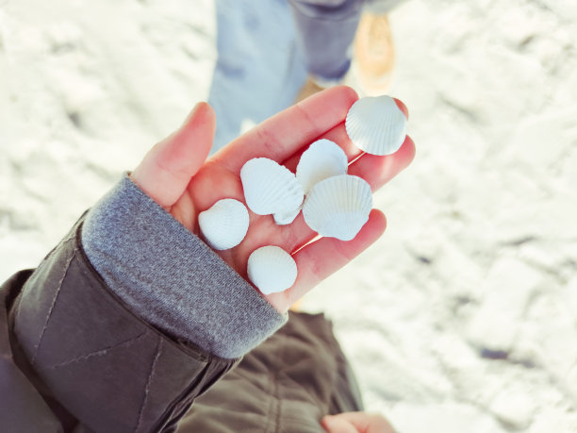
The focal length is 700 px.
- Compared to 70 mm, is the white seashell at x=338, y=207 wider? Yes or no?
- No.
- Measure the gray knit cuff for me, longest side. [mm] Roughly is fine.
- About 98 mm.
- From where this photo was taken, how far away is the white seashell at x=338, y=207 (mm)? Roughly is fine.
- About 353 mm.
